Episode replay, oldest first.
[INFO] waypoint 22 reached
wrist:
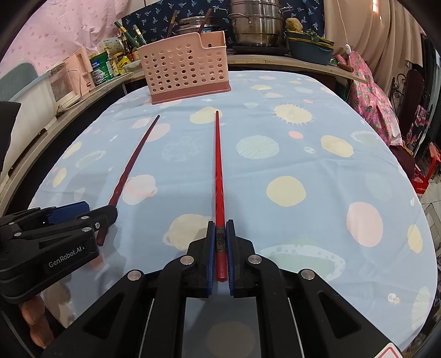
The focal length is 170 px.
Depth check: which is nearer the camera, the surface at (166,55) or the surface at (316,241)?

Looks like the surface at (316,241).

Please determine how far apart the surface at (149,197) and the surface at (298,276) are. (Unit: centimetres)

Just about 14.5 centimetres.

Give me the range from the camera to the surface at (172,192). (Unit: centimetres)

Estimated at 16.0 centimetres.

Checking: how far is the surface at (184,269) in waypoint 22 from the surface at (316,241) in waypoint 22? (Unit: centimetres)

It's about 9.8 centimetres.

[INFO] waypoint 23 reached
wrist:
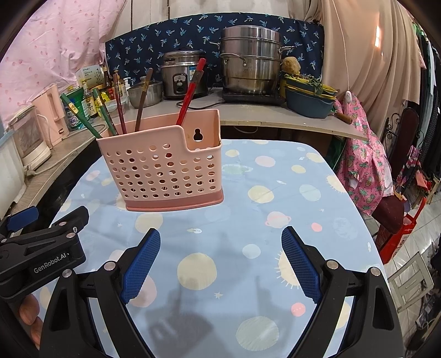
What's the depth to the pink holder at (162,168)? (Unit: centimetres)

It's about 23.4 centimetres away.

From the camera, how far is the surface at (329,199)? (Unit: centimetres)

Looks like 29.1 centimetres.

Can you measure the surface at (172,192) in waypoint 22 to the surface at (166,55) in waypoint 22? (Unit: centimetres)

That's roughly 29.4 centimetres.

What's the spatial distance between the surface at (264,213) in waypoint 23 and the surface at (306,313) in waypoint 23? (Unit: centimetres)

roughly 17.3 centimetres

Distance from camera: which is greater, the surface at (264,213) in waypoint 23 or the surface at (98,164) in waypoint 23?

I'd go with the surface at (98,164) in waypoint 23.

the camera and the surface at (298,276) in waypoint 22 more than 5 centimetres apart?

yes

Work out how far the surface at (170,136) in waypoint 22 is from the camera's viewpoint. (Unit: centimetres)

I'd say 22.7 centimetres.

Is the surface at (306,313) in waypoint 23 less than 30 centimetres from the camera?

yes

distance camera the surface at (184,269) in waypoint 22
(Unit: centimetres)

6.8 centimetres or so.

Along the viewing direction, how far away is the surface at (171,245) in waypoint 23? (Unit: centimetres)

Approximately 23.2 centimetres.

